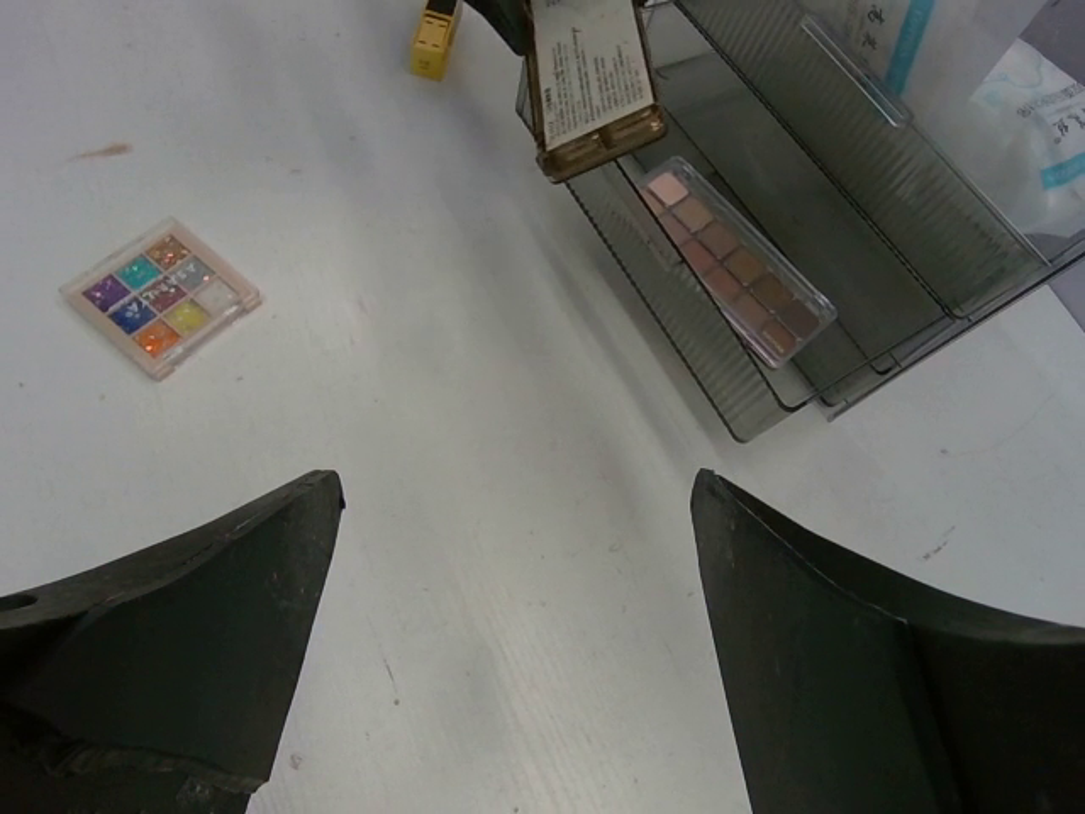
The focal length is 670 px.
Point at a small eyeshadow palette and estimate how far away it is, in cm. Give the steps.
Pixel: (163, 292)
Endpoints: (108, 337), (215, 254)
Size in the image = √((215 - 108)² + (337 - 254)²) = 135 px
Real size ≈ 7.2 cm
Depth = focal length · real size / size in the image = 670 · 7.2 / 135 = 35.7 cm
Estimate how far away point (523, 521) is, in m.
0.351
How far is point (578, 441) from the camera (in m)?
0.376
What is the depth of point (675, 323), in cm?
33.9
